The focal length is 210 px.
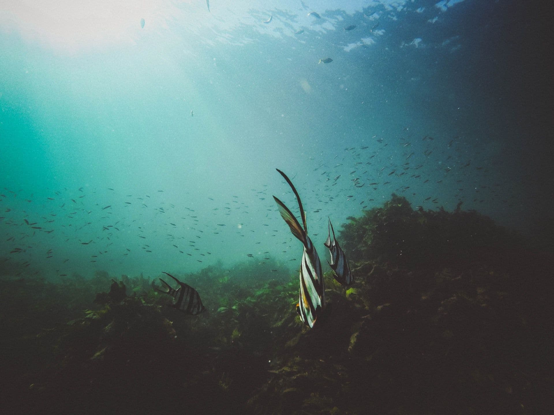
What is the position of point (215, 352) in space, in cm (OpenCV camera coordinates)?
(-177, 414, 602)

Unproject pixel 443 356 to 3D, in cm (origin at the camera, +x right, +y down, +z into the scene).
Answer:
(337, 302, 425)

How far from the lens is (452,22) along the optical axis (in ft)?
54.4

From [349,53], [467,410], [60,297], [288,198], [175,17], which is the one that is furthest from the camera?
[288,198]

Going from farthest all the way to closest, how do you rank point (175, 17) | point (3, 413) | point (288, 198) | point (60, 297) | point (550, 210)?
point (288, 198), point (550, 210), point (175, 17), point (60, 297), point (3, 413)

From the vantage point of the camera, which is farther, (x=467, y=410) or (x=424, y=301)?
(x=424, y=301)

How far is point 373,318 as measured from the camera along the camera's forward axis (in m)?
4.84

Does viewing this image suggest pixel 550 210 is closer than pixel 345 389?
No

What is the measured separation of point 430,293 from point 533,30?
24.6 m

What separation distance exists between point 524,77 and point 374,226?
25741 millimetres

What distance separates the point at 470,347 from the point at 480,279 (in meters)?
1.75

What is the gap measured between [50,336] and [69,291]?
7.57 m

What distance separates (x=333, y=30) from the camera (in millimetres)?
18609

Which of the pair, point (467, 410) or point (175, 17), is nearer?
point (467, 410)

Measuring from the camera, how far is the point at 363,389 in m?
4.20

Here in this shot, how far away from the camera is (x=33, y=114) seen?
62.7 metres

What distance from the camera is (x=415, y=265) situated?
6449 mm

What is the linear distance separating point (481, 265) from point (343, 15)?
21119 mm

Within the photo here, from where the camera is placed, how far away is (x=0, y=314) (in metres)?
7.54

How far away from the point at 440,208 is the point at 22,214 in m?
115

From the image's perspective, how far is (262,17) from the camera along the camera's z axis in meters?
20.0

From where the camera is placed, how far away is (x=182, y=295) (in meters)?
3.52

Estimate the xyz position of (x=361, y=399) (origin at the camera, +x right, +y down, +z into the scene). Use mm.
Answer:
(1649, 3739, 4102)
